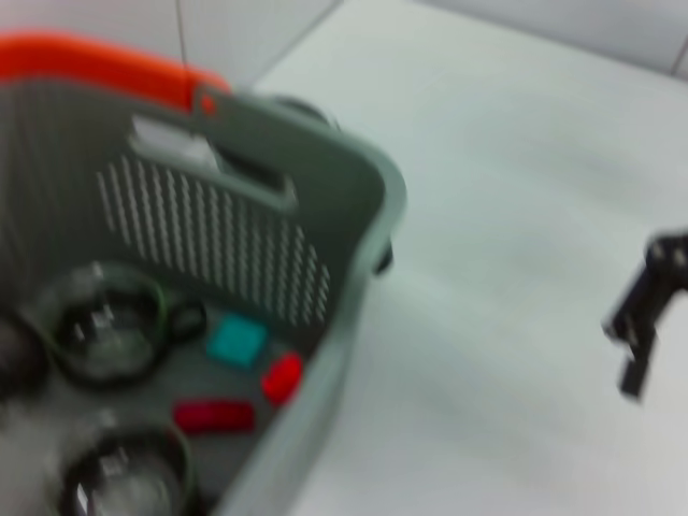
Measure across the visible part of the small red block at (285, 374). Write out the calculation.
Real span ≈ 3.3 cm
Edges: (268, 398), (299, 357)
Apparent span = sqrt((299 - 268)^2 + (398 - 357)^2) = 51 px
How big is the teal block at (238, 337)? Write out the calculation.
Real span ≈ 3.3 cm
Edges: (227, 363), (247, 320)
Apparent span = sqrt((247 - 227)^2 + (363 - 320)^2) = 47 px
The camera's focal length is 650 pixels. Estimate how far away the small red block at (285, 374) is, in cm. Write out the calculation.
Depth = focal length * real span / apparent span = 650 * 3.3 / 51 = 42.1 cm
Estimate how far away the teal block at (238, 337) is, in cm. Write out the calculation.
Depth = focal length * real span / apparent span = 650 * 3.3 / 47 = 45.6 cm
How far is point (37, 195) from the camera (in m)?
0.416
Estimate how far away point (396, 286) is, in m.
0.500
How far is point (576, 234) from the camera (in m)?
0.554
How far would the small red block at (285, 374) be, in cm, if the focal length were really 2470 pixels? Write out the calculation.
Depth = focal length * real span / apparent span = 2470 * 3.3 / 51 = 159.8 cm
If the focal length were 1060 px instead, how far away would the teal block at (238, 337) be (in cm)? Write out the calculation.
Depth = focal length * real span / apparent span = 1060 * 3.3 / 47 = 74.4 cm
